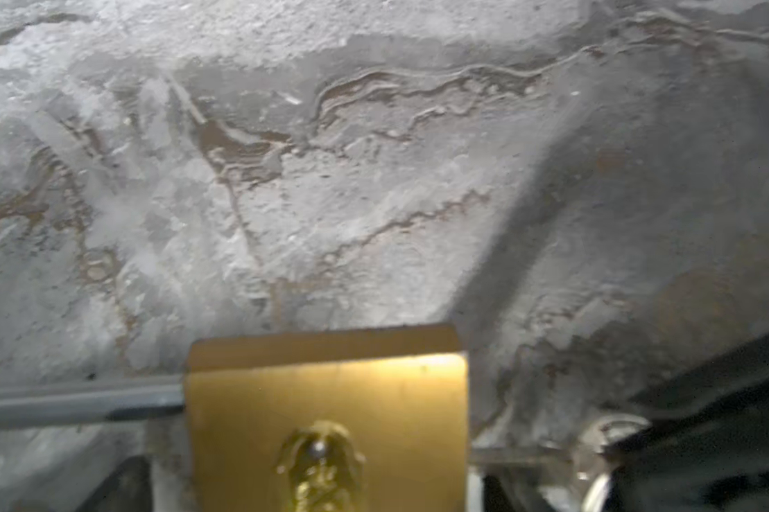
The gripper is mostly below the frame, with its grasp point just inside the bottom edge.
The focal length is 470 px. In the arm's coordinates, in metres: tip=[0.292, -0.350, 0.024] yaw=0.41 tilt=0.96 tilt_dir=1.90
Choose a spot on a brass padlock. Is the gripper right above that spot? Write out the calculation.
Brass padlock: pixel (329, 435)
Spot straight below the gripper: (321, 491)
Error right in the image ≈ -0.002 m
Error up in the image ≈ 0.007 m
Image right, in the arm's axes = (cos(yaw), sin(yaw)) = (cos(0.41), sin(0.41)) = (0.917, 0.399)
Image up, in the arm's axes = (-sin(yaw), cos(yaw)) = (-0.399, 0.917)
Move = error right · image right + error up · image up = -0.002 · (0.917, 0.399) + 0.007 · (-0.399, 0.917) = (-0.005, 0.006) m
Target = tip + move = (0.292, -0.350) + (-0.005, 0.006) = (0.287, -0.344) m
Length of the move = √((-0.005)² + 0.006²) = 0.008 m
Lined up (within 0.02 m)? 0.008 < 0.02, so yes
